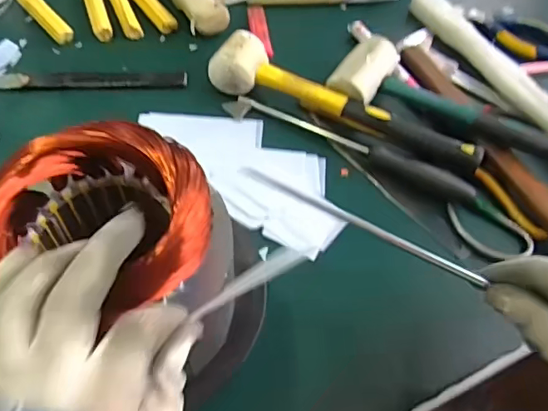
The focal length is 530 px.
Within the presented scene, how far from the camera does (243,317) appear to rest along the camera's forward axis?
1.432 ft

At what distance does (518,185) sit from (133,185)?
35.0 centimetres

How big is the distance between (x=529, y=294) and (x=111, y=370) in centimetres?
26.0

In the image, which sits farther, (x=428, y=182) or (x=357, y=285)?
(x=428, y=182)

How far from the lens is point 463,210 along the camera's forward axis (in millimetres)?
503

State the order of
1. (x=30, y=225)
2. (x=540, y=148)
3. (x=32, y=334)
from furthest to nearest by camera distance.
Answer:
(x=540, y=148), (x=30, y=225), (x=32, y=334)

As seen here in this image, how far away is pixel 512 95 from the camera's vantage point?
0.574 m

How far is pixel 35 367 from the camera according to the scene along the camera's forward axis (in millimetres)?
214

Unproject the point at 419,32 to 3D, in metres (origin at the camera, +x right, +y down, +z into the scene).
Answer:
(0.174, -0.206, 0.642)

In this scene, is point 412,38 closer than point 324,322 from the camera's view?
No

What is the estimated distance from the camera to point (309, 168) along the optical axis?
20.65 inches

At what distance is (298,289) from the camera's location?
452mm

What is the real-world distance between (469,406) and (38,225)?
103.5cm

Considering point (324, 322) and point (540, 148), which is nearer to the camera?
point (324, 322)

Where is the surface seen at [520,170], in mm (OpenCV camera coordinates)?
(227, -32, 498)

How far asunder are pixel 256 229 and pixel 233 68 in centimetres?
17.4

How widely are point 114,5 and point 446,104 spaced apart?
39.9 centimetres

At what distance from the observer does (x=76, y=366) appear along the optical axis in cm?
21.4

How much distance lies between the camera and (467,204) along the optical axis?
1.647 feet

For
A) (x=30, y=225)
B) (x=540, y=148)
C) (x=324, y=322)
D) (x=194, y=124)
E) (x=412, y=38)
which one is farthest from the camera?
(x=412, y=38)

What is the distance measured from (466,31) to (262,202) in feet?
1.056

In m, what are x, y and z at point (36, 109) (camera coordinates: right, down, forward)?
(-0.255, -0.103, 0.560)

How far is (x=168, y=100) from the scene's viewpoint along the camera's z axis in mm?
569
